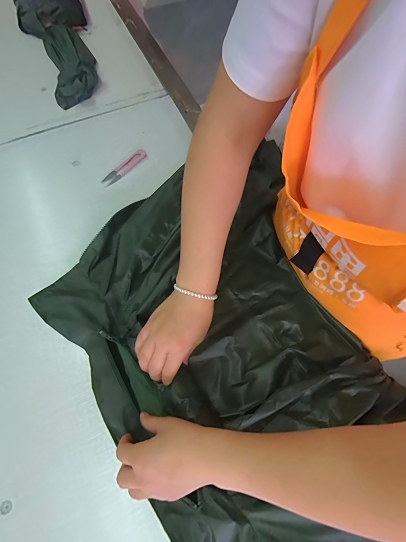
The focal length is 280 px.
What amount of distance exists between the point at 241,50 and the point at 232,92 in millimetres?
41

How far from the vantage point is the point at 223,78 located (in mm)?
268

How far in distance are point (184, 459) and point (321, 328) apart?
0.866 feet

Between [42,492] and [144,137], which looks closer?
[42,492]

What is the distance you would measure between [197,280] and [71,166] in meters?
0.367

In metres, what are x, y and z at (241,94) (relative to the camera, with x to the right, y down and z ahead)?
(0.038, -0.173, 0.266)

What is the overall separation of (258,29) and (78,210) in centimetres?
40.2

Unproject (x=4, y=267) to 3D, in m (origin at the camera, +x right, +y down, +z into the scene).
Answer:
(-0.325, -0.006, 0.446)

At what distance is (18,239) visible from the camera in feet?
1.538

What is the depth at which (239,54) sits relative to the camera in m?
0.230

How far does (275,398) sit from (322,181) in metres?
0.275

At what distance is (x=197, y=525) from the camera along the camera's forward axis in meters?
0.330

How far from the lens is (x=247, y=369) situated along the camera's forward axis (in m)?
0.408

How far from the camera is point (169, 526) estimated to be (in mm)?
333

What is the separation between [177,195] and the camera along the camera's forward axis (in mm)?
467

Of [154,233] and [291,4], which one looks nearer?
[291,4]

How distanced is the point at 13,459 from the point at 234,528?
11.33 inches

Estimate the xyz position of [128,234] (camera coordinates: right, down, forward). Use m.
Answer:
(-0.119, -0.059, 0.443)

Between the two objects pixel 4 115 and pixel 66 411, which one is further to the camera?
pixel 4 115

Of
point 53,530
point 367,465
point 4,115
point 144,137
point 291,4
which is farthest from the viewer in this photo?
point 4,115

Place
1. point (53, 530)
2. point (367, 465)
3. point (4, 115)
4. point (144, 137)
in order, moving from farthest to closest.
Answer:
point (4, 115)
point (144, 137)
point (53, 530)
point (367, 465)

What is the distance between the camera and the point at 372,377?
1.244 ft

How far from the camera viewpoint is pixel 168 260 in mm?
421
